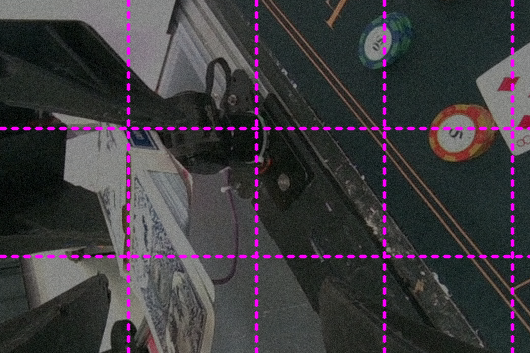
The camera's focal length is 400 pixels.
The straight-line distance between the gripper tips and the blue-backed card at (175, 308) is 1.7 centimeters.
